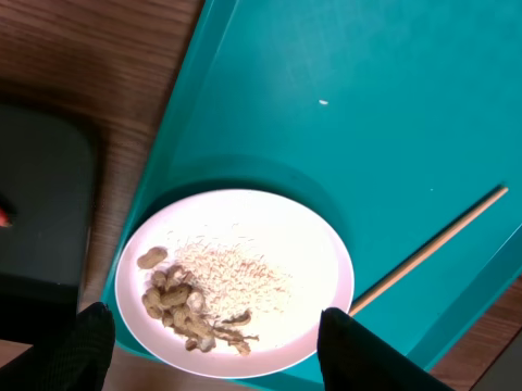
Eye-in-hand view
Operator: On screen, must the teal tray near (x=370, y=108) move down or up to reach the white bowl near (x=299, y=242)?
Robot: down
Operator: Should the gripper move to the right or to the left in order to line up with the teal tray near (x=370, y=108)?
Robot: right
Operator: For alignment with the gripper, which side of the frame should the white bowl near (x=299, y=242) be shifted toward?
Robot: left
